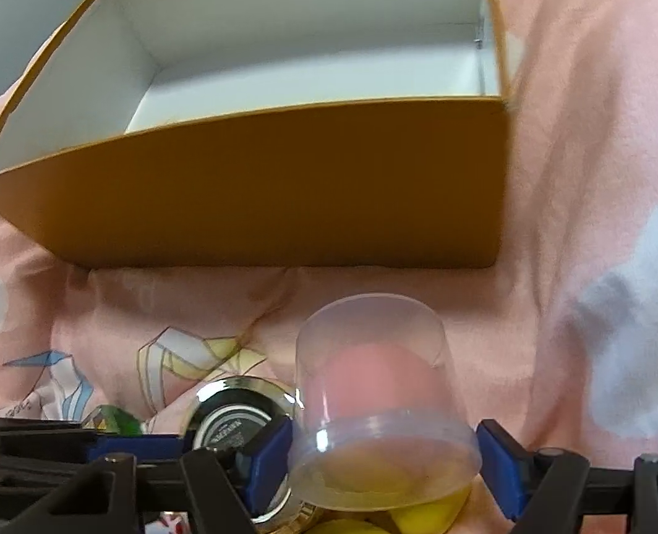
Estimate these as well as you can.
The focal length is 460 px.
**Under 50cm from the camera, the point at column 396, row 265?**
yes

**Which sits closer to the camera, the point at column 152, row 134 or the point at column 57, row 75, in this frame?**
Pretty sure it's the point at column 152, row 134.

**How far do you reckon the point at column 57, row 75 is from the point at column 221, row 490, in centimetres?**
About 33.1cm.

